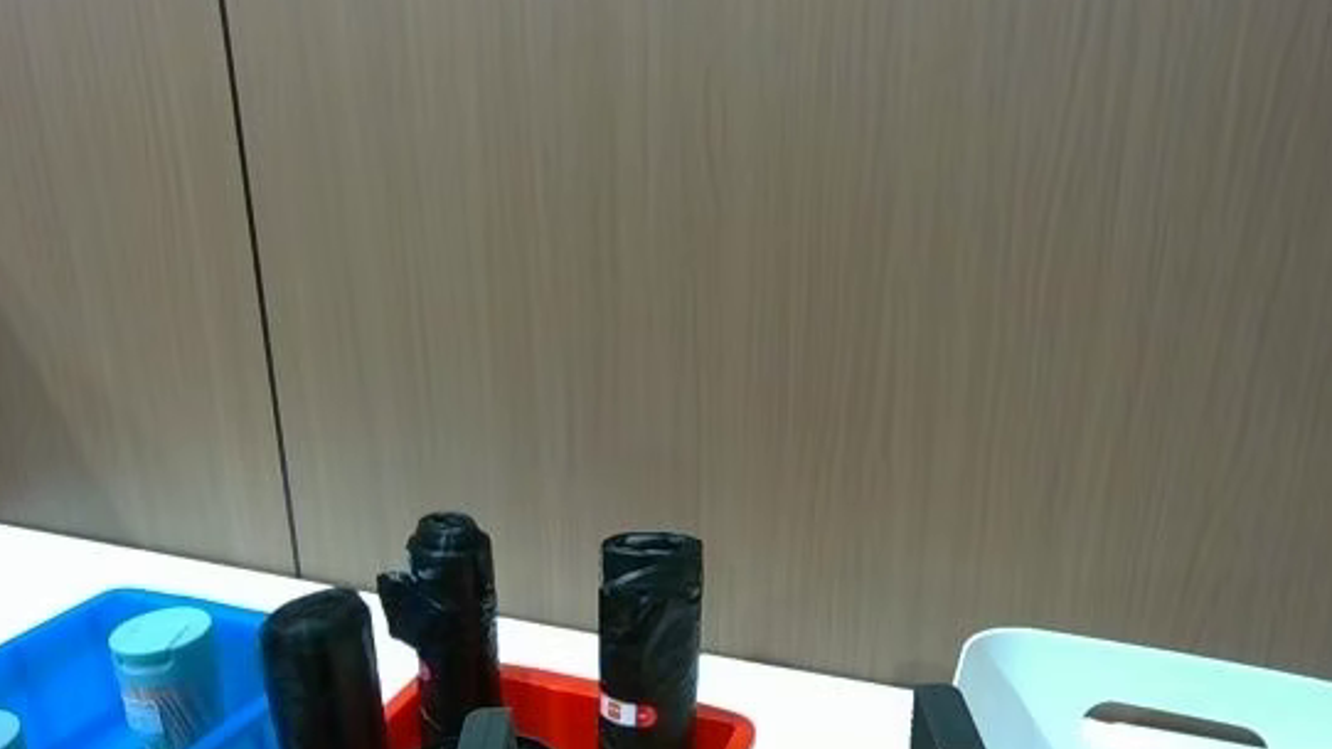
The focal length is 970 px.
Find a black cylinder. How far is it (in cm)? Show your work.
Location: (651, 595)
Edges: (601, 709), (693, 709)
Size in pixels = 693 - 601 = 92 px
Actual size ≈ 4.1 cm
Depth = focal length × actual size / size in pixels = 970 × 4.1 / 92 = 43.2 cm
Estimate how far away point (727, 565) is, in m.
0.63
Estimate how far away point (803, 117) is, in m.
0.53
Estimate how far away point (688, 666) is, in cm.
43.1
